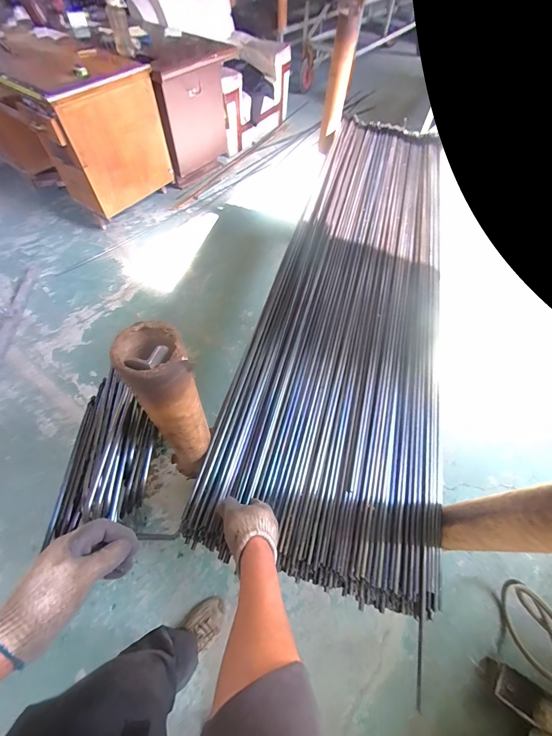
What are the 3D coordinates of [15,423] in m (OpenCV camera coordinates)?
(-1.209, 0.257, 1.384)

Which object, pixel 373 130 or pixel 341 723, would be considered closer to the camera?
pixel 341 723

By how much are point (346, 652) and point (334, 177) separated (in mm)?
1773

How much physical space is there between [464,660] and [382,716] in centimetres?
34.6

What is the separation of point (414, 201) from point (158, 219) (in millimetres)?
1677

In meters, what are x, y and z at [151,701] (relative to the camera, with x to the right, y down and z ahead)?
(-0.223, 0.596, 0.534)

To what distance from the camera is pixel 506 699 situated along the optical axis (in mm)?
999

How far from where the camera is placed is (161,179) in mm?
2063

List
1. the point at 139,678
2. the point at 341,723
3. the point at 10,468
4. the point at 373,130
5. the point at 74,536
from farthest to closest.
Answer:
the point at 373,130 > the point at 10,468 > the point at 341,723 > the point at 139,678 > the point at 74,536

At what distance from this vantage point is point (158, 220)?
210.2 cm

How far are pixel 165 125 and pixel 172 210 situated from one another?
0.51 m

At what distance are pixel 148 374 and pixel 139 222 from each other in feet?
7.33

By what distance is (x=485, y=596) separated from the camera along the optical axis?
1145 mm

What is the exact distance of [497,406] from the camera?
1.43 meters

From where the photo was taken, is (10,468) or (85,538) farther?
(10,468)

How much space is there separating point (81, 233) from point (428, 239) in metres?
2.21

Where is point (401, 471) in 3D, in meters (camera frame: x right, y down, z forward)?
(0.290, 0.238, 0.689)

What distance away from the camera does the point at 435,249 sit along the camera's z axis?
43.31 inches

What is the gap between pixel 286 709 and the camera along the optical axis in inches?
9.65

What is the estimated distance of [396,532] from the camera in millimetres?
614

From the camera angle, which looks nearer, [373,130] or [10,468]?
[10,468]

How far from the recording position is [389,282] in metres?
0.99

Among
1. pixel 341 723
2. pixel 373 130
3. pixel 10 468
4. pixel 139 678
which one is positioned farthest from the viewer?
pixel 373 130
